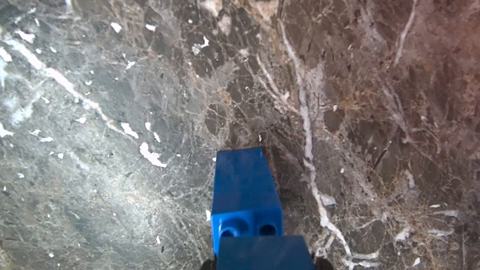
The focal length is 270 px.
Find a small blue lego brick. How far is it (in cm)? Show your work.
Position in the image: (247, 206)
Edges: (212, 203), (278, 195)
Size in the image = sqrt((278 - 212)**2 + (203 - 195)**2) = 66 px
Real size ~ 3.2 cm
Depth = focal length * real size / size in the image = 270 * 3.2 / 66 = 13.1 cm
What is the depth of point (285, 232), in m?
0.214
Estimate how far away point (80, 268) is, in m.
0.198
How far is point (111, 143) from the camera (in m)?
0.182
